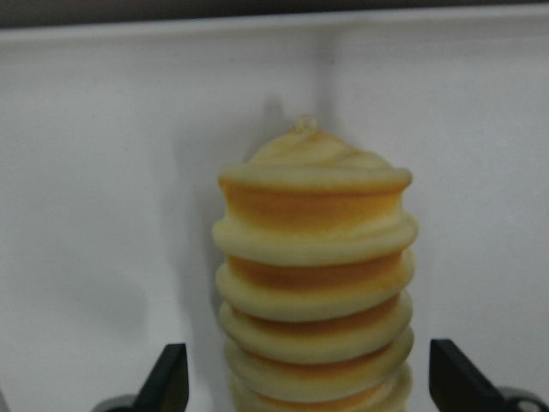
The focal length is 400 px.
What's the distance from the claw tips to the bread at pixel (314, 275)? My estimate: 2.6 inches.
